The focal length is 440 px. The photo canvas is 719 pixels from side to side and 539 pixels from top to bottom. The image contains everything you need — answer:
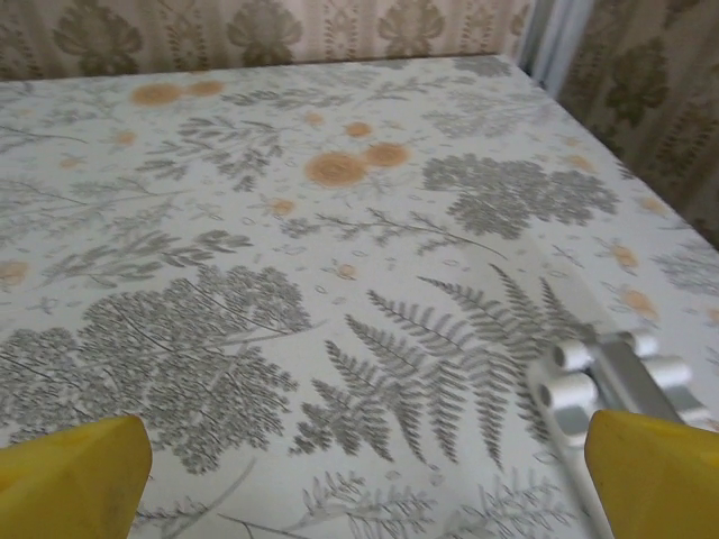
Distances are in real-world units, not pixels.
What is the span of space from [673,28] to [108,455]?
445 mm

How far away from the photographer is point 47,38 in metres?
0.364

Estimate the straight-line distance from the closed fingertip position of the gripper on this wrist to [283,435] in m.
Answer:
0.096

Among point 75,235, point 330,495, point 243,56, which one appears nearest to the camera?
point 330,495

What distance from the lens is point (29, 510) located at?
6.2 centimetres

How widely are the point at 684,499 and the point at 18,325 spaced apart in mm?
256

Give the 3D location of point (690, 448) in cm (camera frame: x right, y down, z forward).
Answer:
(5.4, 3.0, 7.2)

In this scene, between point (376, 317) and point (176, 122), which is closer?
point (376, 317)

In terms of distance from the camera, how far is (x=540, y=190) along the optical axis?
299 millimetres

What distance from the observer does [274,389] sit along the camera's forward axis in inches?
7.54

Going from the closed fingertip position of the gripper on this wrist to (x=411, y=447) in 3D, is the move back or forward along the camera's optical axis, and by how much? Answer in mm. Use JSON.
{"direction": "forward", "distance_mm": 84}

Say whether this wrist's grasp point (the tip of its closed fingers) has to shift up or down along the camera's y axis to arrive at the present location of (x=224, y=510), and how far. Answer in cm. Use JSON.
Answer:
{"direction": "down", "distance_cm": 5.2}

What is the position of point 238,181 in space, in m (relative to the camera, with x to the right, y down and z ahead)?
(-0.082, -0.058, 0.290)

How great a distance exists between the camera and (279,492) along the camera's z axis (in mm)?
163

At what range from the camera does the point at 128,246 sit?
0.804 ft

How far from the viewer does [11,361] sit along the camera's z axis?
0.194 meters

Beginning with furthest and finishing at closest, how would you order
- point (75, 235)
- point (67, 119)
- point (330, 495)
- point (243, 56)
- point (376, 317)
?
point (243, 56), point (67, 119), point (75, 235), point (376, 317), point (330, 495)

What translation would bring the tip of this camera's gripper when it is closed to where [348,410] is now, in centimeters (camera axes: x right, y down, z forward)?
(-0.7, 2.5, 9.3)

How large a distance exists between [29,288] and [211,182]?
0.118 meters

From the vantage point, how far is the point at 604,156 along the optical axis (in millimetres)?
332

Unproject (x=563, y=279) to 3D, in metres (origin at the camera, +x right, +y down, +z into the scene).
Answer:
(0.112, 0.006, 0.244)

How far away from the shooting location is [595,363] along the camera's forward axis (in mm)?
180

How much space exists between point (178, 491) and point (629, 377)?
0.181 meters

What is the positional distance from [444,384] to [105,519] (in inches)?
5.68

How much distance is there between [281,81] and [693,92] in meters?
0.331

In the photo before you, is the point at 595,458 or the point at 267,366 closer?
the point at 595,458

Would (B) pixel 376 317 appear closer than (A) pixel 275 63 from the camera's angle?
Yes
